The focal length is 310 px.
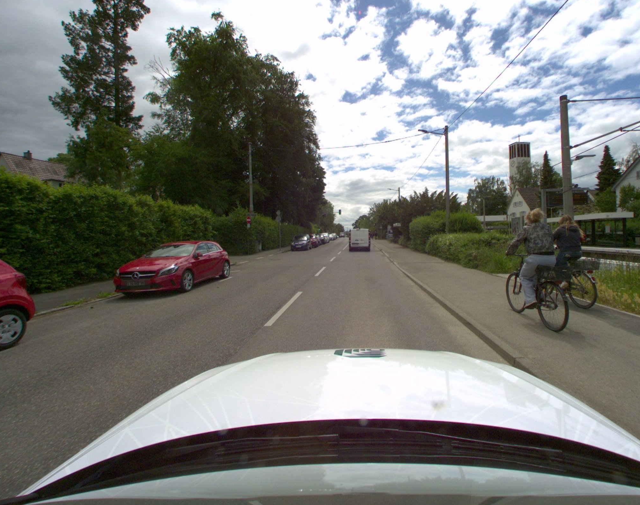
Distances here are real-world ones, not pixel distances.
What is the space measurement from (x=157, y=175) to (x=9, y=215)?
19.5m

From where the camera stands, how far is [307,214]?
5518 centimetres

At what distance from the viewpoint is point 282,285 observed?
9.39 meters

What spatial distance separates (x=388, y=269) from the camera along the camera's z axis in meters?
13.0

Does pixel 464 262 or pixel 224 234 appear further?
pixel 224 234

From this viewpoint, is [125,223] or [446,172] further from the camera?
[446,172]

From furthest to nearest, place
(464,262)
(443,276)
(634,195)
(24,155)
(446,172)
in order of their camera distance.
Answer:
(24,155) → (634,195) → (446,172) → (464,262) → (443,276)

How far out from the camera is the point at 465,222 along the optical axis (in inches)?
795

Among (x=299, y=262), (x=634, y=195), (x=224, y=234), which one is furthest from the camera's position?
(x=634, y=195)

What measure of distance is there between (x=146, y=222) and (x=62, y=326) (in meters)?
9.60

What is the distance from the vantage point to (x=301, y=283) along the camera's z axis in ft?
31.5

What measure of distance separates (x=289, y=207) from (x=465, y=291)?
3963cm

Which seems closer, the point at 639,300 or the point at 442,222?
the point at 639,300

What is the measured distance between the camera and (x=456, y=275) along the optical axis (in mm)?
10176

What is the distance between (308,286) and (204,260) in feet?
11.7

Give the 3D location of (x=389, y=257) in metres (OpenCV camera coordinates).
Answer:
(4.55, 0.28, 19.40)

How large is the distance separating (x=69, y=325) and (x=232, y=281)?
200 inches

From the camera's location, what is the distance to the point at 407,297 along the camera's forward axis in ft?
23.5

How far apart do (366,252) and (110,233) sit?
661 inches

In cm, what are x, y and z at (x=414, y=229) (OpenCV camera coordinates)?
(761, -182, 2379)

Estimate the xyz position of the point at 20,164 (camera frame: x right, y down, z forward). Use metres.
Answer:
(-37.08, -11.08, 42.84)

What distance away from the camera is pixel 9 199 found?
8.84 m

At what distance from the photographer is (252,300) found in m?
7.52
